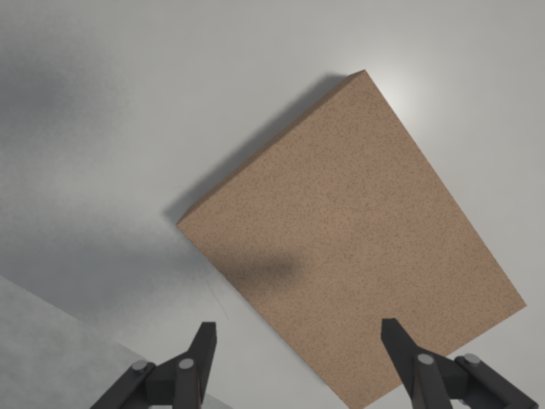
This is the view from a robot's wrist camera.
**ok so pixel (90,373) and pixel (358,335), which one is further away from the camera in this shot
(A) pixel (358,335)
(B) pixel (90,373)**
(B) pixel (90,373)

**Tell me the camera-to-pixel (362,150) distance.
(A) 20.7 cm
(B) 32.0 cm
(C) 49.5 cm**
(A) 20.7 cm

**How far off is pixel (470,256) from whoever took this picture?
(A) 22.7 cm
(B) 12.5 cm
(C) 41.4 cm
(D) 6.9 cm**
(A) 22.7 cm

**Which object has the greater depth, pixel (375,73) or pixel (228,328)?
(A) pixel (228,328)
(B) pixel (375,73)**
(A) pixel (228,328)

